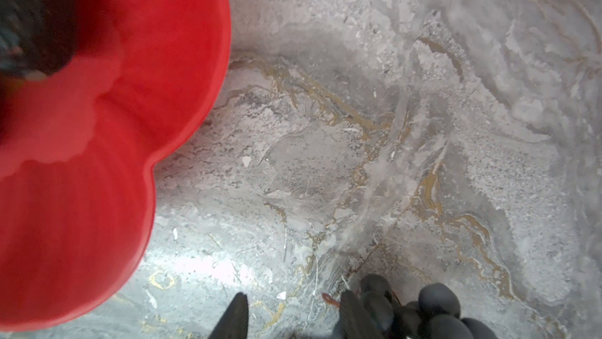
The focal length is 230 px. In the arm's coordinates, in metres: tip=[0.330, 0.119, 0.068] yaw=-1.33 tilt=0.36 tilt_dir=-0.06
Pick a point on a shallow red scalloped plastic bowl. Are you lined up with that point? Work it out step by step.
Shallow red scalloped plastic bowl: pixel (64, 184)
Spot straight below the gripper: (279, 244)
Offset right in the image ≈ -0.111 m
Offset up in the image ≈ 0.041 m
Image right, in the arm's axes = (cos(yaw), sin(yaw)) = (cos(-1.33), sin(-1.33)) = (0.238, -0.971)
Image up, in the arm's axes = (-sin(yaw), cos(yaw)) = (0.971, 0.238)
Move = offset right × image right + offset up × image up = -0.111 × (0.238, -0.971) + 0.041 × (0.971, 0.238) = (0.013, 0.118) m
New position = tip + move = (0.330, 0.119) + (0.013, 0.118) = (0.343, 0.237) m
Distance to move = √(0.013² + 0.118²) = 0.119 m
Lined up (within 0.02 m)? 0.119 ≥ 0.02, so no
